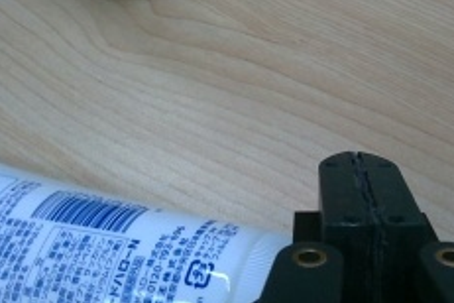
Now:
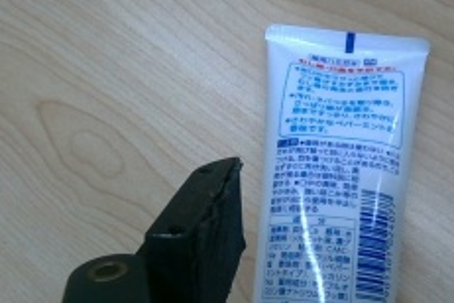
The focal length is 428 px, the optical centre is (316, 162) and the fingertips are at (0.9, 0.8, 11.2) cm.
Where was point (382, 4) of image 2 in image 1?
[211, 47]
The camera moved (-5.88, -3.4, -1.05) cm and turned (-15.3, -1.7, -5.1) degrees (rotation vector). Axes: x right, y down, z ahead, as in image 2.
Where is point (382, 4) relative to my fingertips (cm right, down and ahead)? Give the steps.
Match in image 1: (211, 47)
Lens distortion: small
Without the rotation = (211, 47) rotated by (15.3, 1.7, 5.1) degrees = (230, -97)
Shift in x = 230 − 382 = -152 px
Pixels from centre = 230 − 316 = -86 px
Depth = (focal length × move right − pixels from centre × move ahead) ÷ shift = (428 × (-5.88) − (-86) × (-1.05)) ÷ (-152) = (-2516.64 − 90.3) ÷ (-152) = -2606.94 ÷ (-152) = 17.2 cm
Right of the camera = (x − centre x) × depth ÷ focal length = (382 − 316) × 17.2 ÷ 428 = 2.7 cm
Down from the camera = (y − centre y) × depth ÷ focal length = (4 − 162) × 17.2 ÷ 428 = -6.3 cm
From the fingertips = (right, down, depth) − fingertips = (2.7, -6.3, 17.2) − (0.9, 0.8, 11.2) = (1.8, -7.1, 6.0) cm
Between the fingers? no
